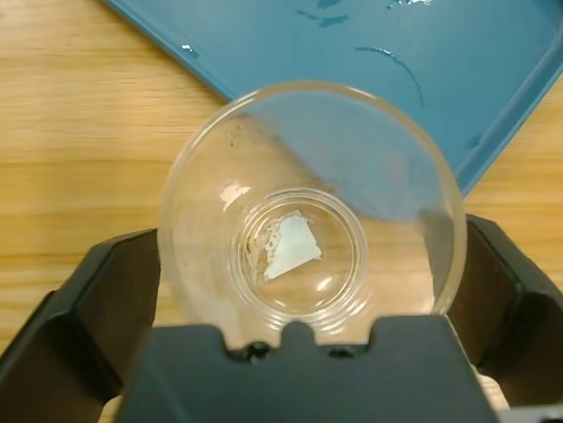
Along the viewing direction, how far away is the point at (68,270)? Reply in plain English.
I'd estimate 15.5 cm.
What's the camera depth reading for the point at (50,84)? Reply in plain English.
Close to 17.5 cm.
Please determine how far apart the point at (51,269) and the point at (50,84) are. Reply in plain English.
About 9.1 cm, straight-line.
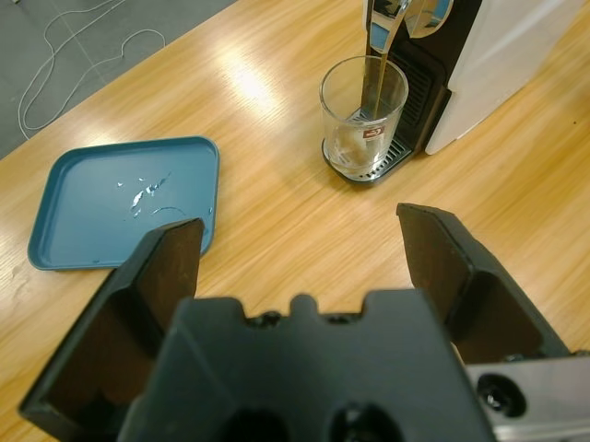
Along the viewing direction, how far away is the point at (376,158)? Reply in plain English.
I'd estimate 27.5 cm.
What's the camera depth reading for the point at (372,193)? Reply in plain English.
Close to 31.4 cm.
Please determine how far apart the point at (20,75) and the point at (322,203) are. Reply in plain English.
About 250.1 cm, straight-line.
